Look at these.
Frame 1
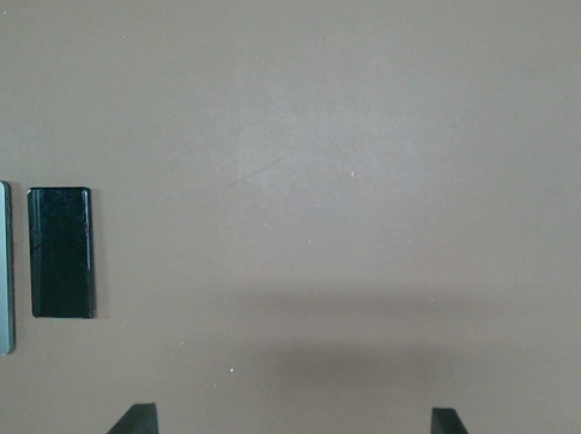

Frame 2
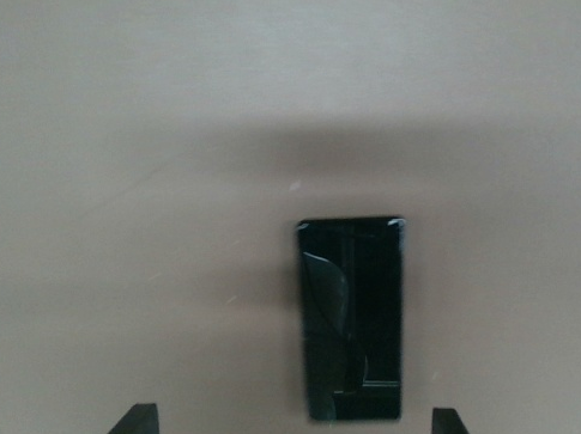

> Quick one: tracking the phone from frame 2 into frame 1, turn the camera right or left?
left
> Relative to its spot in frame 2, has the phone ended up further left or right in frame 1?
left
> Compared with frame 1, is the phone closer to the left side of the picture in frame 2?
no
